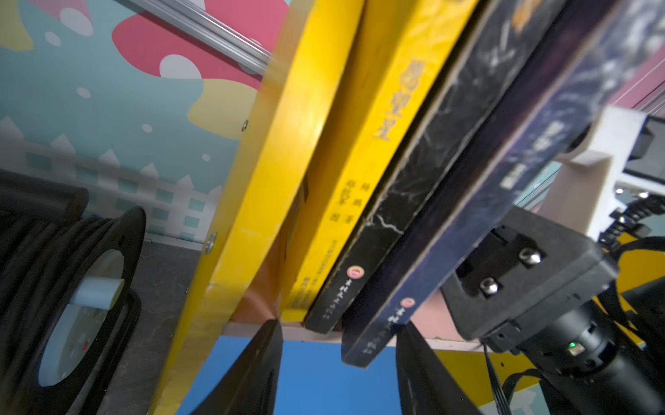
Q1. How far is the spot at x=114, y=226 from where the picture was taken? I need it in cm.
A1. 22.9 cm

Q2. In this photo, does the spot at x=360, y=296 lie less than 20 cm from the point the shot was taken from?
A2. yes

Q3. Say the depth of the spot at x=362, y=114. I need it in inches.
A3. 2.3 in

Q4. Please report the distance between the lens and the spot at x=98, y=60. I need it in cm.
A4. 33.4 cm

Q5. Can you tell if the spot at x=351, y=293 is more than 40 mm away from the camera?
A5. yes

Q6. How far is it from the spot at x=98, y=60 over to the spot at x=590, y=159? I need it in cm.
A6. 55.6 cm

